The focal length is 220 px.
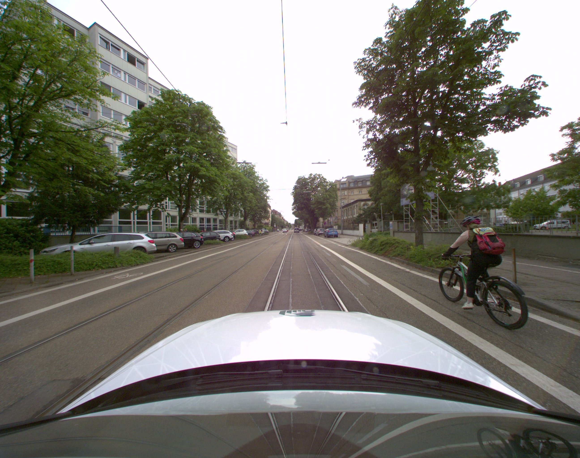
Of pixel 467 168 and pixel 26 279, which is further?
pixel 467 168

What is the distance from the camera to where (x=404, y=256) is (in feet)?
33.7

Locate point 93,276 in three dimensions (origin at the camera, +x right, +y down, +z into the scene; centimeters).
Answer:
(-724, 175, 785)

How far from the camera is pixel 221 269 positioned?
328 inches

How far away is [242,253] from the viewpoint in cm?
1365

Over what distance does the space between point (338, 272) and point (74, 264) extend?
9.71 metres

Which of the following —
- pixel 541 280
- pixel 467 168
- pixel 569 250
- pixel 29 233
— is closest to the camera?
pixel 541 280

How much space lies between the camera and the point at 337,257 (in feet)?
36.3

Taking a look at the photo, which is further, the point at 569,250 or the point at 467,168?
the point at 467,168

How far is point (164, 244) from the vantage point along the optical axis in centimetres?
1507

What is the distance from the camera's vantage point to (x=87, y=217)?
14.9 meters

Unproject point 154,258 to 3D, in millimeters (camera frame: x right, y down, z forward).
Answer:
(-7652, 1691, 11898)

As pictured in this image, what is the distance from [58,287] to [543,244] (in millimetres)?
16873

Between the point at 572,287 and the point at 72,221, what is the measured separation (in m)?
22.4

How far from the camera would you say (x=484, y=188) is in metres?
32.1

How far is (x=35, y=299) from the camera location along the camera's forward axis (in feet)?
16.9

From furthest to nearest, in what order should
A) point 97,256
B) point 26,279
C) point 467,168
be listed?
point 467,168, point 97,256, point 26,279

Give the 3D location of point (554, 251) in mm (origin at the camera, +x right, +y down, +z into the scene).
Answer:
(9832, 871, 8197)

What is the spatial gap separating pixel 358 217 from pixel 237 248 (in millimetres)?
34289

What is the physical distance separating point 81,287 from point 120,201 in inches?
472

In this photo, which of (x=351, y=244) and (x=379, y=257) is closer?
(x=379, y=257)

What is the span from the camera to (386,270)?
25.3 ft

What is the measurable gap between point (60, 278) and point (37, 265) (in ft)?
4.82
